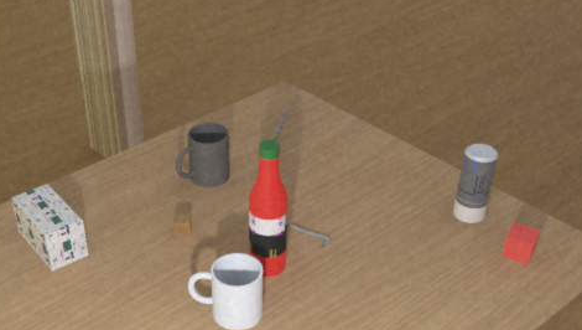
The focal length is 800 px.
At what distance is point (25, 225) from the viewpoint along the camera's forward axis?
130.2 cm

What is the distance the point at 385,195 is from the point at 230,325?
43.9 cm

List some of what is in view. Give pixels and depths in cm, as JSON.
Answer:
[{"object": "mug", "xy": [207, 156], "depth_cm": 144.3}, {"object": "can", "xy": [474, 182], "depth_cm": 136.3}, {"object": "bottle", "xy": [269, 212], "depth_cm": 120.8}, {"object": "cube", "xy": [520, 243], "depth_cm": 131.4}]

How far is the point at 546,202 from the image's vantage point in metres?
2.849

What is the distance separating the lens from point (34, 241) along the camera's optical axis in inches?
50.96

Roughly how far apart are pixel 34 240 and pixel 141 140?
1658 mm

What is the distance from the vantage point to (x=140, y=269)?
50.47 inches

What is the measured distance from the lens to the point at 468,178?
1364 millimetres

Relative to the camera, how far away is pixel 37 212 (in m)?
1.279

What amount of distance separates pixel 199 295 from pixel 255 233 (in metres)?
0.130

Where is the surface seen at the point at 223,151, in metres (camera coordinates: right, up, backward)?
(-0.123, 0.024, -1.454)

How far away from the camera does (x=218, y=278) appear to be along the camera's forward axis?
1.196 m

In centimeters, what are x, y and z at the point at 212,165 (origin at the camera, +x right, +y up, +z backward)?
(-14.4, -0.1, -145.5)

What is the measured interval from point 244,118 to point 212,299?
59.1cm

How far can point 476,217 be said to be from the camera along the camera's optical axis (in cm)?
140.2
